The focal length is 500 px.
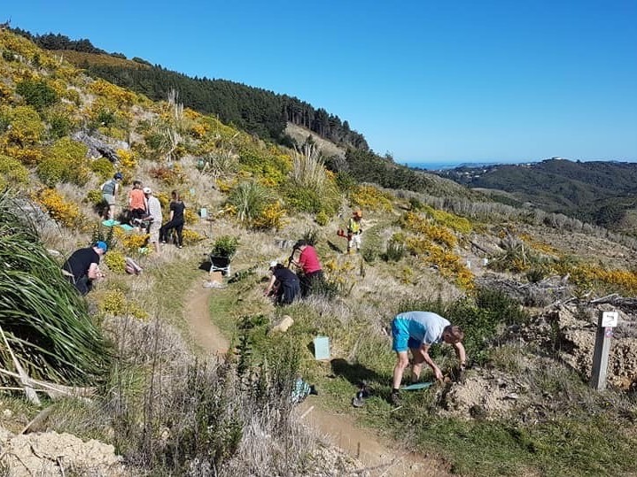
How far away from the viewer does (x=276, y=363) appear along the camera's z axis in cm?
477

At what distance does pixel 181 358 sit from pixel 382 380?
2753 mm

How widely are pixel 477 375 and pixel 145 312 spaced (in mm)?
4645

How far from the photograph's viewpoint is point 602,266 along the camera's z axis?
25472mm

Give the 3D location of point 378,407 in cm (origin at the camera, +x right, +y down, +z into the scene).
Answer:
(70, 198, 592)

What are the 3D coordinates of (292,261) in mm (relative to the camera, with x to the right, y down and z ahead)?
(-523, 466, 10203)

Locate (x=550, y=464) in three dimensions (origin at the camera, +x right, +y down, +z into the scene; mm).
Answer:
(2123, 2067, 4654)

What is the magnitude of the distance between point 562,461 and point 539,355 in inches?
98.8

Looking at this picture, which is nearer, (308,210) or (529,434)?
(529,434)

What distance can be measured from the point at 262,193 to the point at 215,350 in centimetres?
1013

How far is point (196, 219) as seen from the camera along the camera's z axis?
14.8 meters

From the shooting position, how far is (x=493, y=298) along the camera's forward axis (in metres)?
10.6

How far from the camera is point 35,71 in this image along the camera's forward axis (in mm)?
21371

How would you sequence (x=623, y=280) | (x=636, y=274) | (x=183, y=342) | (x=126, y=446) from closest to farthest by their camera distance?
(x=126, y=446) < (x=183, y=342) < (x=623, y=280) < (x=636, y=274)

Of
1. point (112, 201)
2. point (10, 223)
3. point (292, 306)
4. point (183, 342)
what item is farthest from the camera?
point (112, 201)

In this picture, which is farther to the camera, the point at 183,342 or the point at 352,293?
the point at 352,293

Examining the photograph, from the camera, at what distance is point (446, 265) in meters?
16.5

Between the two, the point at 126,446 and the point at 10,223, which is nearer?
the point at 126,446

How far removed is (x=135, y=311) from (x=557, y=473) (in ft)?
17.7

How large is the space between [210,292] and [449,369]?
5480 millimetres

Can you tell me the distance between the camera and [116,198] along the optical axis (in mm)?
14200

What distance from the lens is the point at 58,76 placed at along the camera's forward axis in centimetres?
2224

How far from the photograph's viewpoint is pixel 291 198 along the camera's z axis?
720 inches
